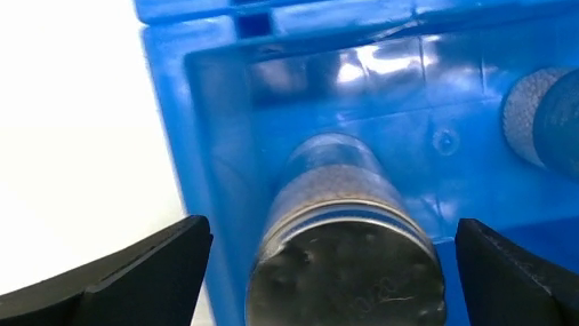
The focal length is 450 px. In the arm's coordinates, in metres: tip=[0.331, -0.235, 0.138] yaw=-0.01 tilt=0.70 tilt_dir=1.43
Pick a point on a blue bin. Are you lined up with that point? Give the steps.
Blue bin: at (288, 76)
Going straight down, the gripper lands at: (330, 227)
Offset right in the picture ≈ -0.016 m
Offset up in the picture ≈ 0.052 m
Picture right, in the arm's axes = (cos(yaw), sin(yaw)) = (cos(-0.01), sin(-0.01)) = (1.000, -0.010)
Picture up, in the arm's axes = (-sin(yaw), cos(yaw)) = (0.010, 1.000)
Move = offset right × picture right + offset up × picture up = -0.016 × (1.000, -0.010) + 0.052 × (0.010, 1.000) = (-0.015, 0.052) m
Target = tip + move = (0.331, -0.235) + (-0.015, 0.052) = (0.316, -0.183) m
Length of the move = √((-0.015)² + 0.052²) = 0.054 m
Lined up (within 0.02 m)? 0.054 ≥ 0.02, so no
